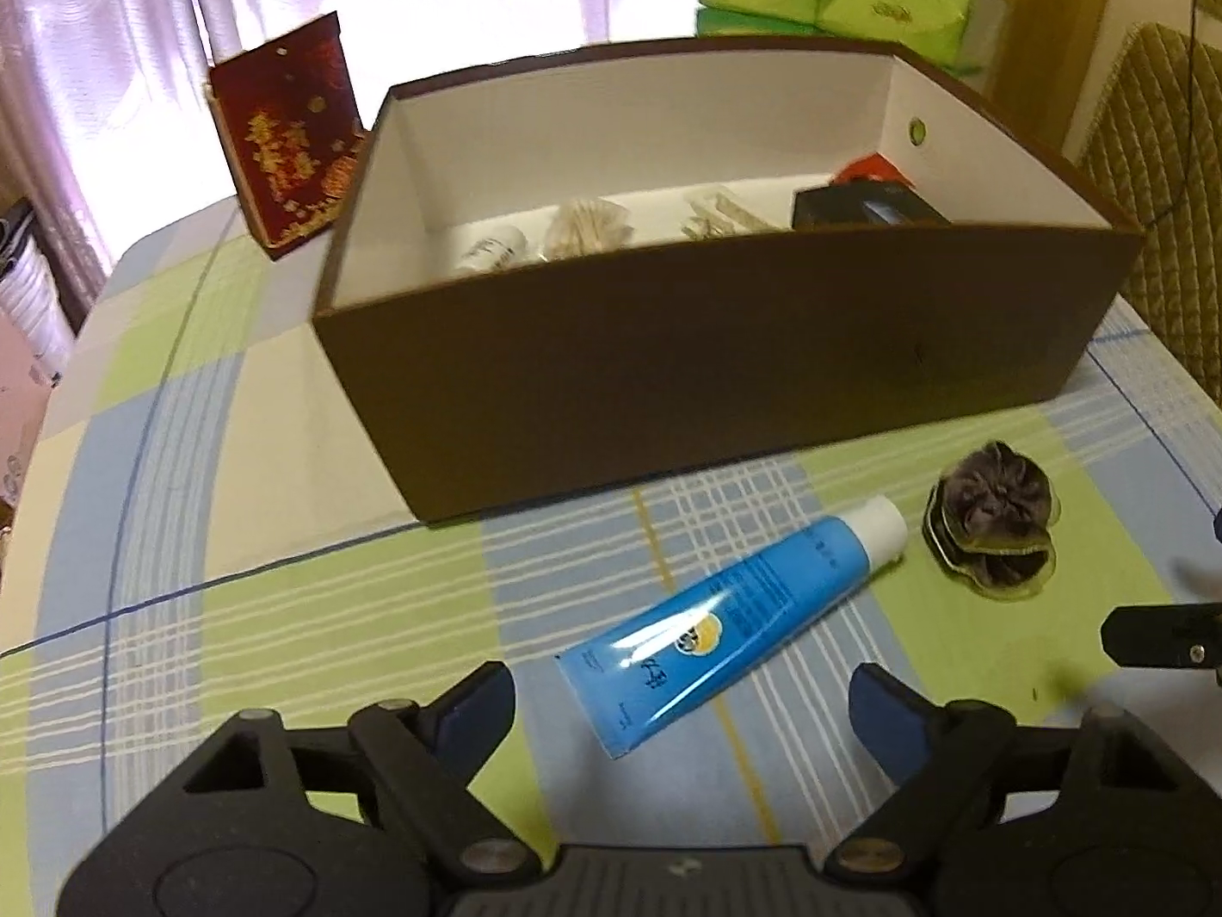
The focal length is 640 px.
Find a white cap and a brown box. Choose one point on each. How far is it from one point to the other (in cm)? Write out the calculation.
White cap: at (882, 529), depth ≈ 23.8 cm
Brown box: at (731, 352), depth ≈ 22.6 cm
Difference across the image ≈ 8.7 cm
Depth difference = 23.8 − 22.6 = 1.2 cm
Straight-line distance = √(difference across the image² + depth difference²) = √(8.7² + 1.2²) = 8.8 cm
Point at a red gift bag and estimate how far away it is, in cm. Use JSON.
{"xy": [289, 163], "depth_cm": 33.3}
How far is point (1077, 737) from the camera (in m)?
0.081
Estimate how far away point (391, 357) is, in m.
0.187
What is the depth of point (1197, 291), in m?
0.589
